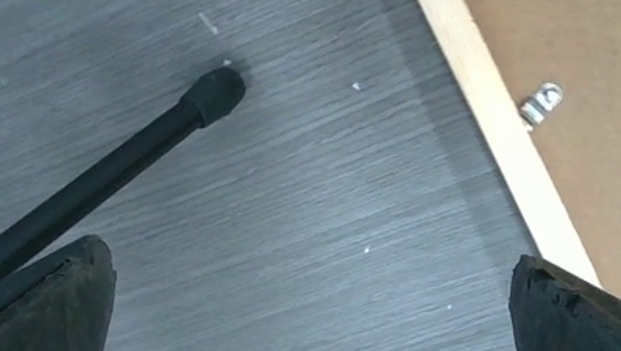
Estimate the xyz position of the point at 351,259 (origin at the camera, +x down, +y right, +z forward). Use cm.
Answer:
(3.8, 1.9, 30.5)

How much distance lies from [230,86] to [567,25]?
137 millimetres

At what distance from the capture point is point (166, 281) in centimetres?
32.3

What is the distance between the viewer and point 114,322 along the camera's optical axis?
0.333 m

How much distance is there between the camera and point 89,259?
132 millimetres

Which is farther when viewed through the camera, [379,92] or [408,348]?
[408,348]

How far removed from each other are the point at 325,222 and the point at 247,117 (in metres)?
0.058

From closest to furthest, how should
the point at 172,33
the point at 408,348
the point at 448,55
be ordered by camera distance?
the point at 448,55, the point at 172,33, the point at 408,348

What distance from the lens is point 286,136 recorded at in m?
0.294

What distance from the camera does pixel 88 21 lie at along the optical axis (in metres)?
0.294

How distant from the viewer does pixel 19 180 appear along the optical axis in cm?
32.0

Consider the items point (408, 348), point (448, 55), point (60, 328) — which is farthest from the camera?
point (408, 348)

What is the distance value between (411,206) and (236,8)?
113mm

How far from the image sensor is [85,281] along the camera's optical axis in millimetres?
129

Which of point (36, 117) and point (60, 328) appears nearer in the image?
point (60, 328)

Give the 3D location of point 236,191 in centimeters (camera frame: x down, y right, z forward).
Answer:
(0.7, -3.3, 30.5)

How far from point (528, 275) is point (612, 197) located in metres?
0.164

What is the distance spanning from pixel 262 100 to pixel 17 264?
0.389 ft

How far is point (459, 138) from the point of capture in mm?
283

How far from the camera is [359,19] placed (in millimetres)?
276

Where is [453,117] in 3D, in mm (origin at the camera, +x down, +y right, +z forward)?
(-24, 60, 281)

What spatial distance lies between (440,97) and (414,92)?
0.011m

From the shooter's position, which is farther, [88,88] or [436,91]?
[88,88]
